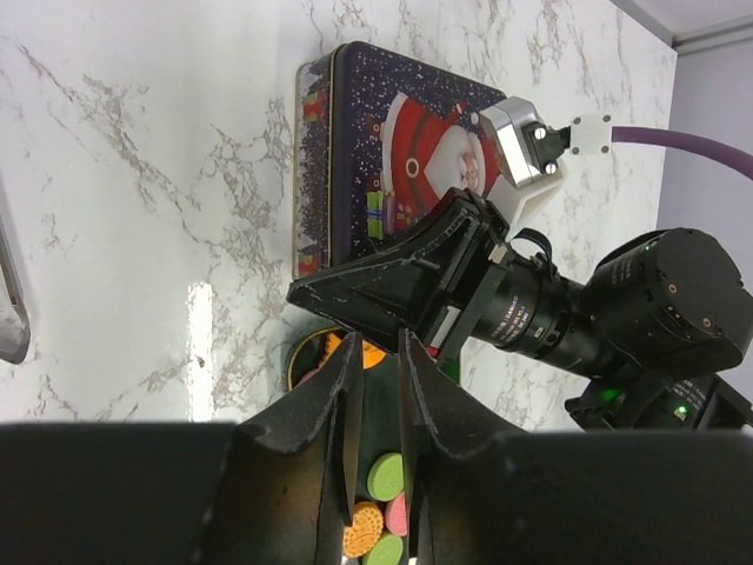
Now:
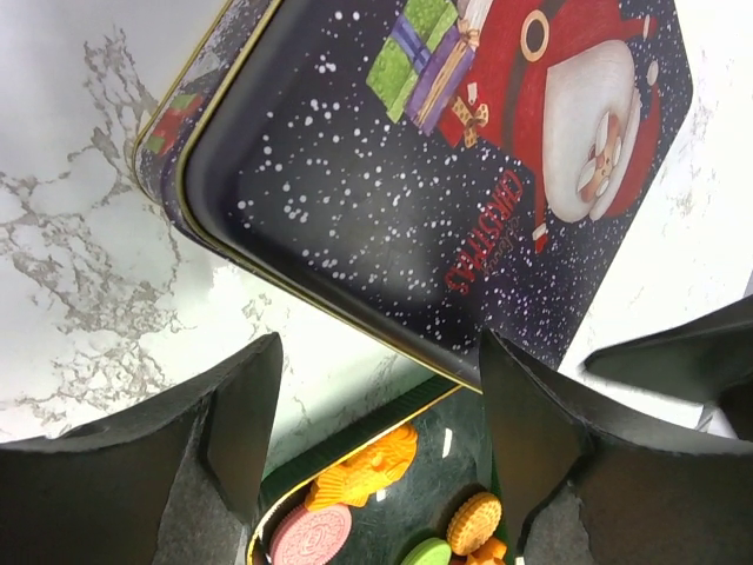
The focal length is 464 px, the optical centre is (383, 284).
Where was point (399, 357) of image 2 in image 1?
hidden
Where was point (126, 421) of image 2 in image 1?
on the gripper
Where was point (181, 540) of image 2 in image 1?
on the gripper
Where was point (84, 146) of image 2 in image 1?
[259, 135]
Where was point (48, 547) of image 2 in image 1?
on the gripper
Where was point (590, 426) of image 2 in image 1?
on the gripper
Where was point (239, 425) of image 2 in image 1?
on the gripper
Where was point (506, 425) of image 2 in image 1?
on the gripper
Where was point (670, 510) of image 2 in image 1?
on the gripper
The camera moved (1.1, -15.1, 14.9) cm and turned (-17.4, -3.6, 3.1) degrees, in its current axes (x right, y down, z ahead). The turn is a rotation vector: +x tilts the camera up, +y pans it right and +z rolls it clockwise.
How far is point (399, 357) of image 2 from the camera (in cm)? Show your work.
Same point in image 1: hidden, so can't triangulate
Depth ≈ 24.0 cm
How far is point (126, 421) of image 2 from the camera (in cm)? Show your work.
Same point in image 1: it moves with the camera, so can't triangulate
Depth ≈ 7.8 cm
